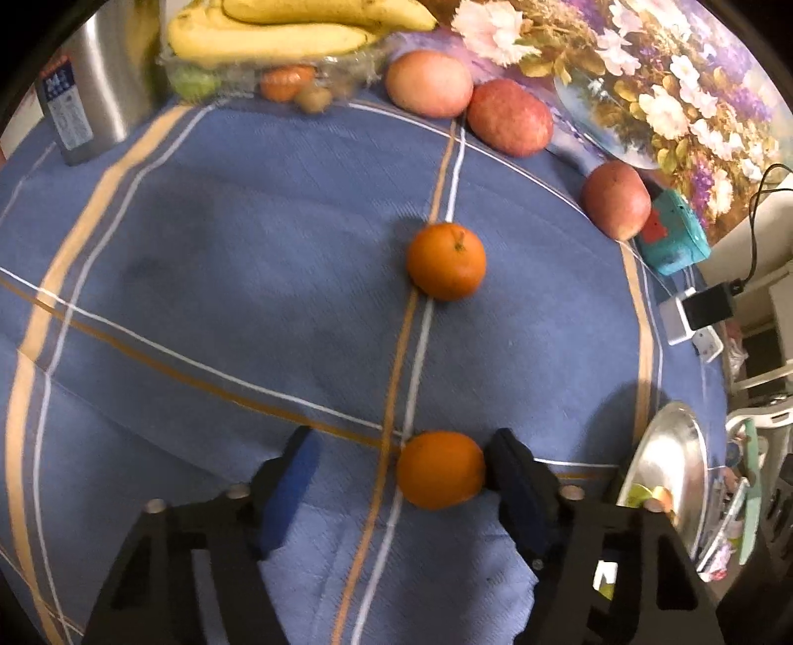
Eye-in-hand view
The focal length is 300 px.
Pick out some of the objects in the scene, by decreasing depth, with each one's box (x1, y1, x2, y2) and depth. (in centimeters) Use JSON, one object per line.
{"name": "red apple", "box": [582, 161, 652, 241], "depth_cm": 19.6}
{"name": "red apple", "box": [467, 79, 554, 157], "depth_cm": 17.9}
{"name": "orange fruit", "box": [407, 223, 486, 301], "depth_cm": 13.2}
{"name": "orange fruit", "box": [396, 431, 485, 510], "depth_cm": 10.4}

